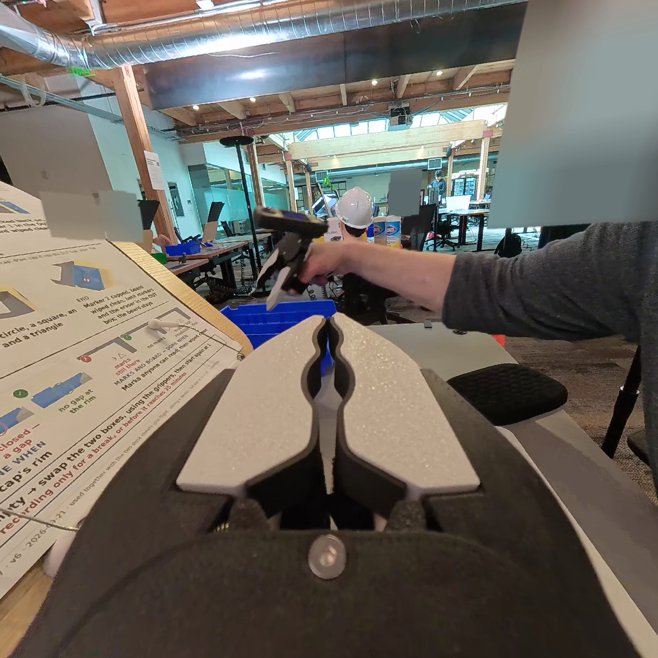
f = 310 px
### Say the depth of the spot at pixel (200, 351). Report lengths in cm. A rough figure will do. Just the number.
32

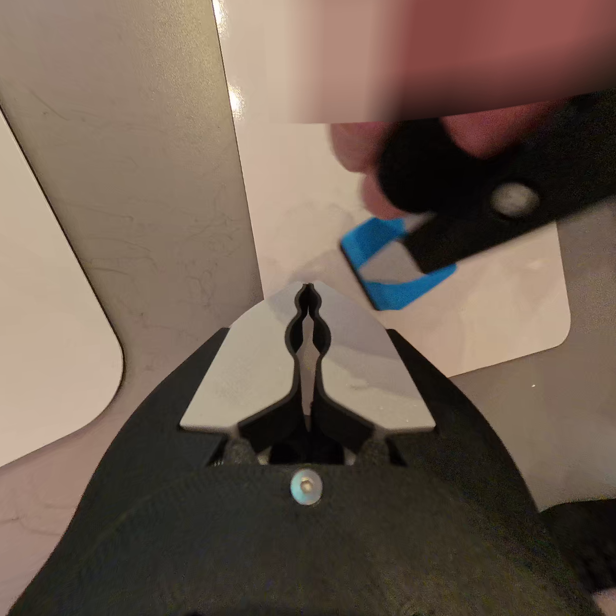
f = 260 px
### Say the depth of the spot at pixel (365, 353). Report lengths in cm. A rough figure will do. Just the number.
8

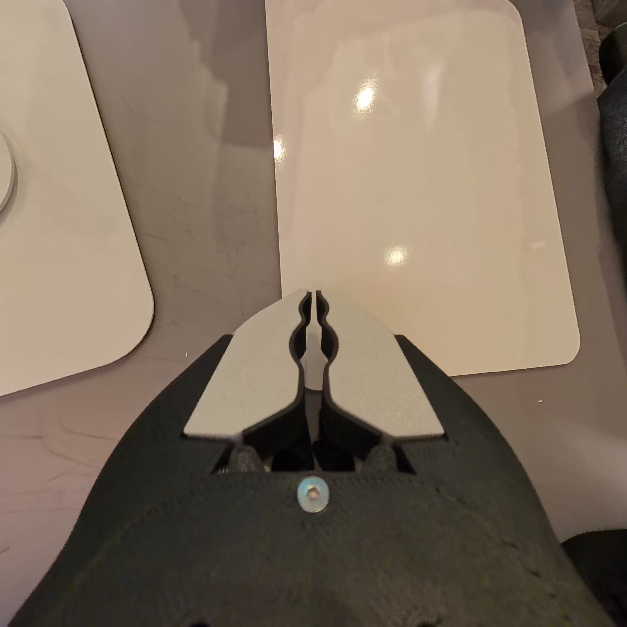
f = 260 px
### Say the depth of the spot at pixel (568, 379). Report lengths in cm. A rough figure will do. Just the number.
20

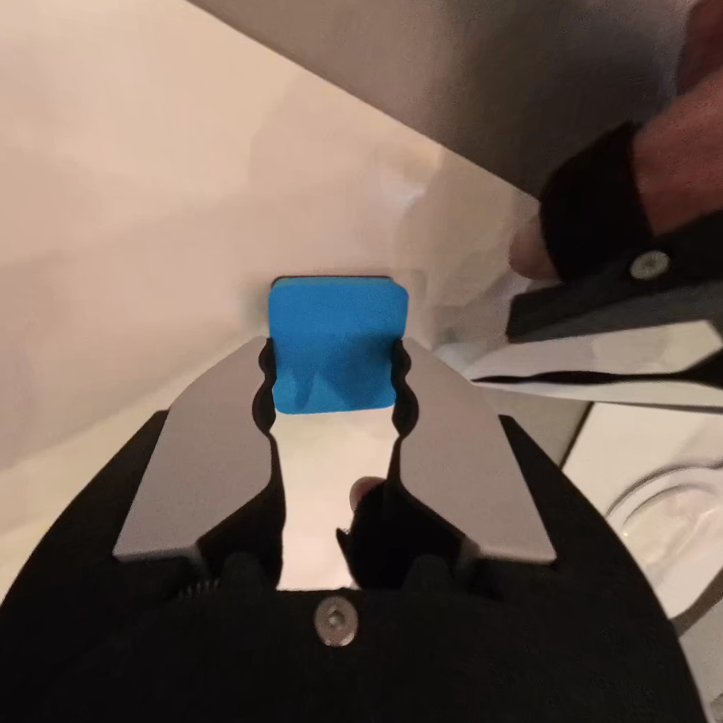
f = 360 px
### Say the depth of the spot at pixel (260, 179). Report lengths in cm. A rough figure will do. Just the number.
13

